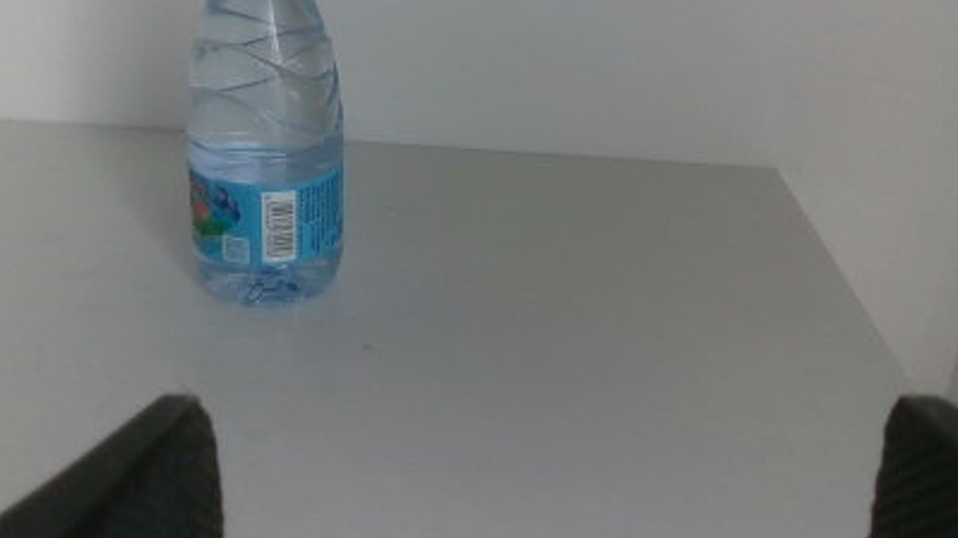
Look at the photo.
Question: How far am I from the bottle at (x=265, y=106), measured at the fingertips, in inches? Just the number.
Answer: 14.2

